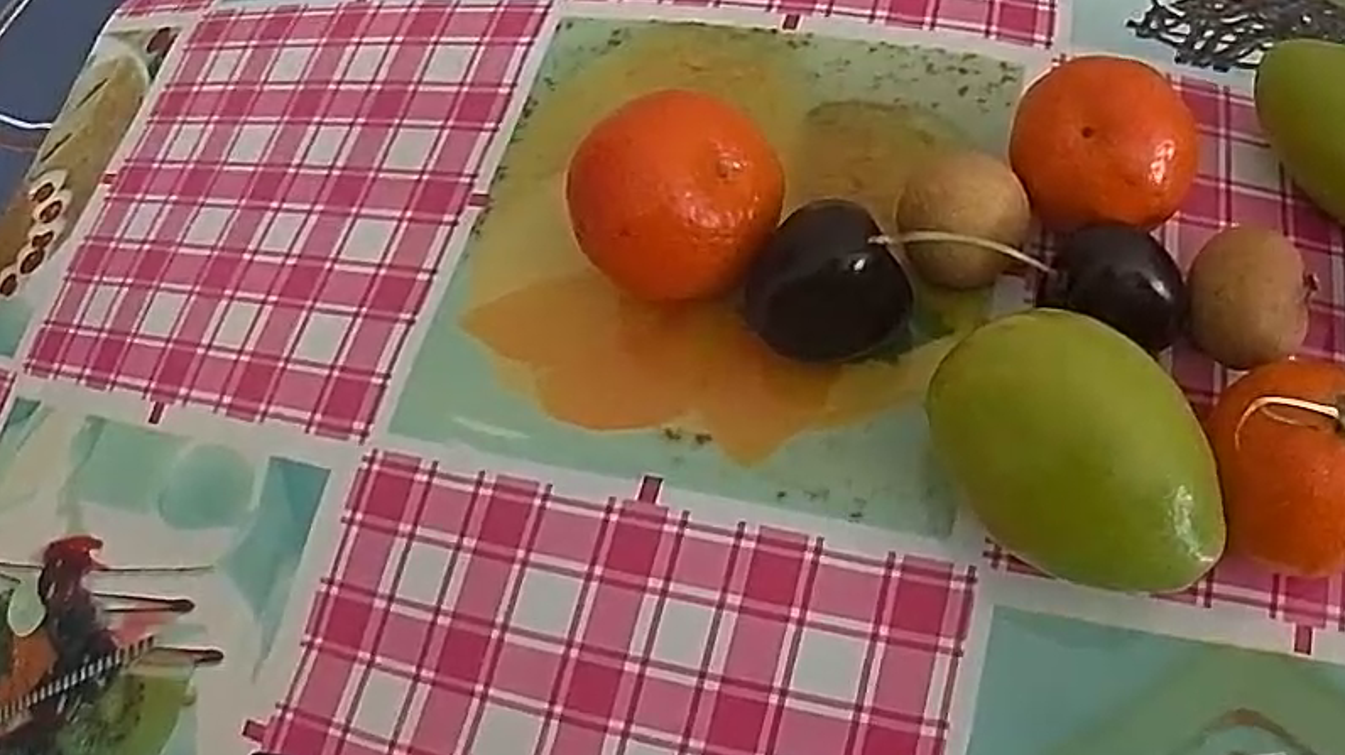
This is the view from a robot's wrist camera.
Query: Is the green fruit @ (1063, 431) neither right of the centre nor in the exact middle of the photo?
[A] no [B] yes
Result: [A]
Query: If the camera turned toward the pale round fruit @ (1251, 287) and badly overshot, from which edge of the view would the pale round fruit @ (1251, 287) leave, right or left?
[A] left [B] right
Result: [A]
